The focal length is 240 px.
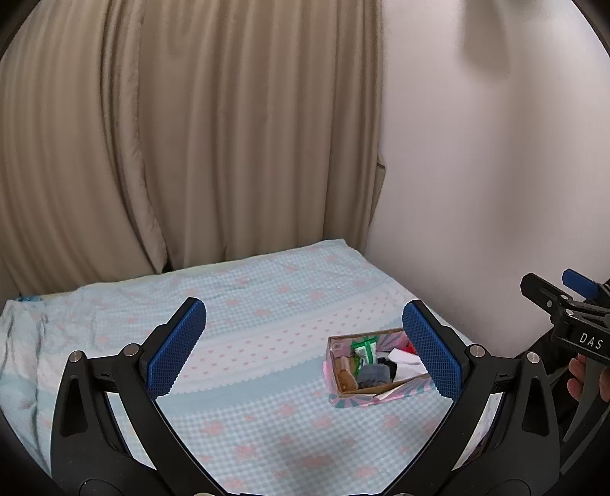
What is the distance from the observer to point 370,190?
1.101 m

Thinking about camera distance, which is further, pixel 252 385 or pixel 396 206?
pixel 396 206

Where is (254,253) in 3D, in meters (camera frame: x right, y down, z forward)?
(-0.243, 0.084, 1.109)

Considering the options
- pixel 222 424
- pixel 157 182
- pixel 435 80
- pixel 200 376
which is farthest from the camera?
pixel 157 182

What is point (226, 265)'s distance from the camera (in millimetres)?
949

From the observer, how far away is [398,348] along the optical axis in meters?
0.593

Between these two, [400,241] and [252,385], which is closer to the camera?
[252,385]

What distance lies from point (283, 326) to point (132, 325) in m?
0.553

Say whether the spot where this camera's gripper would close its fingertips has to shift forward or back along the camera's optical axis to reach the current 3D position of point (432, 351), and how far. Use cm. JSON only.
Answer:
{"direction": "back", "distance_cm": 4.7}

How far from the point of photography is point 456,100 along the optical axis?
59.8 cm

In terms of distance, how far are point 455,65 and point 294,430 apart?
1210 millimetres

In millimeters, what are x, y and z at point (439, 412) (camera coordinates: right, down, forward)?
(357, 473, 417)

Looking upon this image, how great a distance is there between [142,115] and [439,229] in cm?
122.4

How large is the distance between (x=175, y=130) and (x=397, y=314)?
108.2cm

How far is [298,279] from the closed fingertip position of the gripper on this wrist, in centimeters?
81.8

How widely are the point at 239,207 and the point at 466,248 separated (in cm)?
90.8

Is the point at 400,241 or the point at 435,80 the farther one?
the point at 400,241

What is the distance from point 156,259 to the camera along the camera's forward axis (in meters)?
0.864

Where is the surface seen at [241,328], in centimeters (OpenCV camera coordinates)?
(-21.0, 30.6, 71.3)

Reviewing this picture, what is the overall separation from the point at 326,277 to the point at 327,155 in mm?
526

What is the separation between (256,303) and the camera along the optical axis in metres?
0.820

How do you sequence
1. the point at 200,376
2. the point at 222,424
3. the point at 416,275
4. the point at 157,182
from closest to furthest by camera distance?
the point at 222,424 → the point at 200,376 → the point at 157,182 → the point at 416,275

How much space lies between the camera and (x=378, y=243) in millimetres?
1170

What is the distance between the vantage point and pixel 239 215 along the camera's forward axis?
0.968 m

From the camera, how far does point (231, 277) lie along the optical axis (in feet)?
2.907

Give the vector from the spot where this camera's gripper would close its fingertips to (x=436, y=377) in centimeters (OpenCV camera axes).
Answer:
(5.7, 2.7, -5.4)

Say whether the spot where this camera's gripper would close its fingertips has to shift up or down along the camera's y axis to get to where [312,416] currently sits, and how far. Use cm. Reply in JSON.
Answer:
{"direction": "down", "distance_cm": 41.4}
